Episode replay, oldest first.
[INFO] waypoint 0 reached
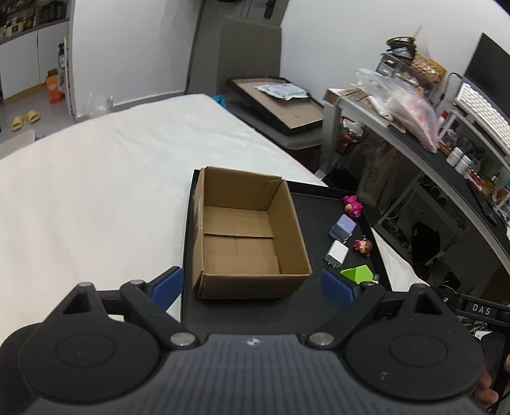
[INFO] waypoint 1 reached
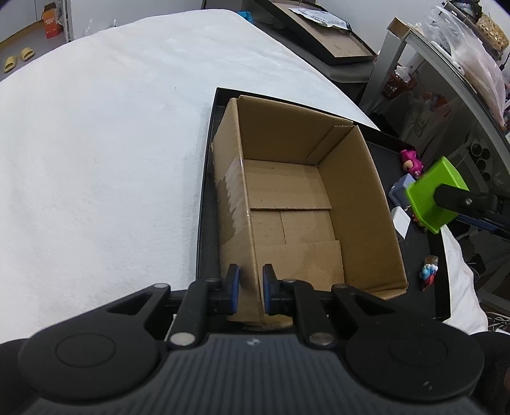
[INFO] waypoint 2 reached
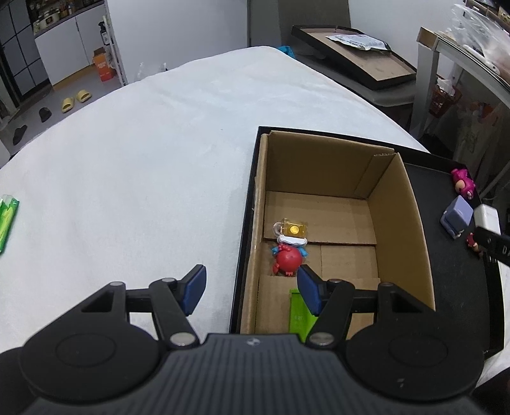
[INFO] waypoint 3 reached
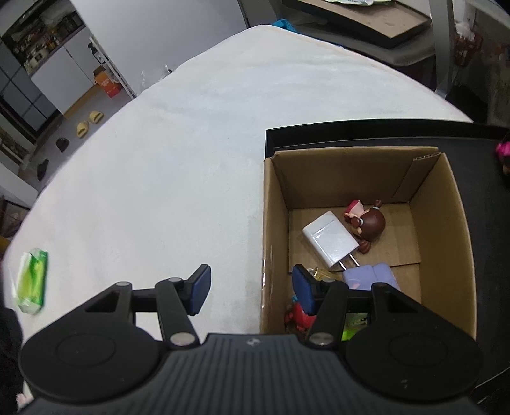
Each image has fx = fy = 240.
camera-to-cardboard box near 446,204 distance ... 0.140 meters
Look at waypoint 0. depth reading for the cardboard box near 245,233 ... 0.427 meters
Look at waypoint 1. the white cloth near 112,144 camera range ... 0.254 meters
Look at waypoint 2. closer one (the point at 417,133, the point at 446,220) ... the point at 446,220
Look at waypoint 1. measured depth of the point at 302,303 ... 0.081 meters
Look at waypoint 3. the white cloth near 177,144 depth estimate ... 0.362 meters
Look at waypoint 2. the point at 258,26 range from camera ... 1.222 meters
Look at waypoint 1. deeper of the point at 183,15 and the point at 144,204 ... the point at 183,15
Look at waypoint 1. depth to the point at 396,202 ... 0.339 meters
